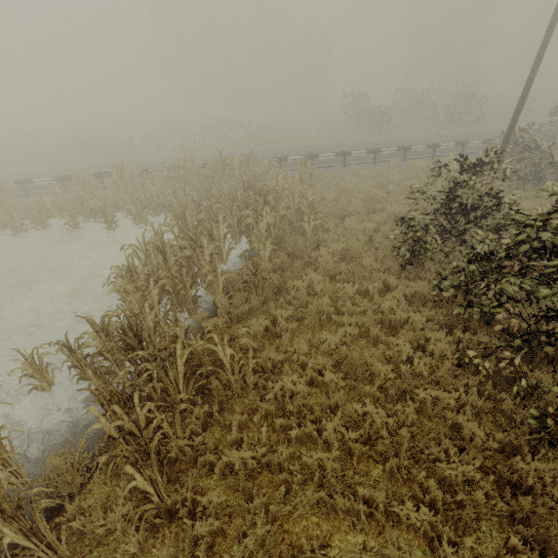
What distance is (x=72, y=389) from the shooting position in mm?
6403

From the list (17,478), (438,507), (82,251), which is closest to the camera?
(438,507)

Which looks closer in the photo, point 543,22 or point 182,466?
point 182,466

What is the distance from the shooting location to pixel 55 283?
1071 centimetres

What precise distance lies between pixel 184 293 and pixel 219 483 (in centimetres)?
421

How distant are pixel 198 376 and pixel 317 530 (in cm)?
297

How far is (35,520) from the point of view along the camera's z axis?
3.37 metres

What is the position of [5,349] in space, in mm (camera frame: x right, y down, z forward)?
(-7006, 1811, 7892)

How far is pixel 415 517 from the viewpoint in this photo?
4.09 metres

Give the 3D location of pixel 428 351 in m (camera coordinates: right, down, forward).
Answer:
(2.98, 1.44, 6.28)

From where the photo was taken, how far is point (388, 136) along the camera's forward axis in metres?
28.1

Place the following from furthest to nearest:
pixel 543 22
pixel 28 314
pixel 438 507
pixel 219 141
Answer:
pixel 543 22 > pixel 219 141 > pixel 28 314 > pixel 438 507

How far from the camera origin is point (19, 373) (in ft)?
23.1

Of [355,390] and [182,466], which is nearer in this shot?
[182,466]

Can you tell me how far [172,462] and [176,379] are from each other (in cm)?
123

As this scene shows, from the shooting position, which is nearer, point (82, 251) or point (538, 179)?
point (82, 251)

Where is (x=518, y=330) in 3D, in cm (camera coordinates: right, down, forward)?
(472, 101, 625)

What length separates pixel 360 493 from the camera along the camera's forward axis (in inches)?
169

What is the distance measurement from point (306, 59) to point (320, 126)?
2195cm

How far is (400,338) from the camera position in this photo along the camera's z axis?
6.37 m

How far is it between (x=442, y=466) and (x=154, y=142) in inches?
1145

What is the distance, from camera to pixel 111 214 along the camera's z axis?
13.0 meters
